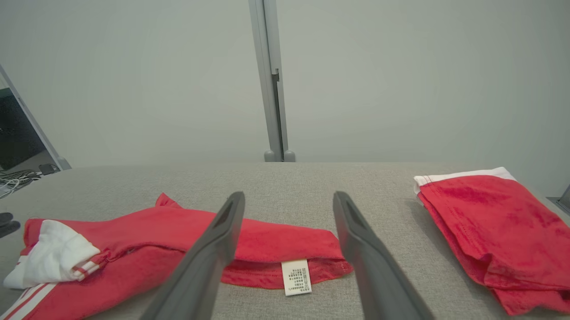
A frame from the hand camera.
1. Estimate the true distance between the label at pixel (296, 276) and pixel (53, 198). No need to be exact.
~51 cm.
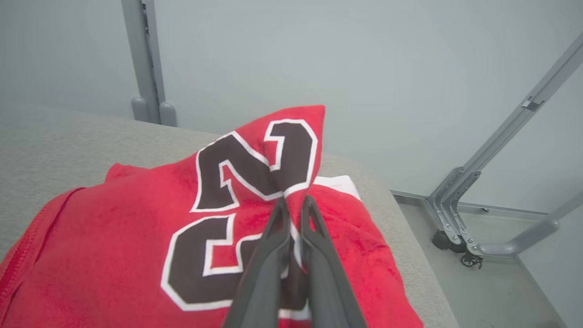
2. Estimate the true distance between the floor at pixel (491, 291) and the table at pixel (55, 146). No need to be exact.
~106 cm.
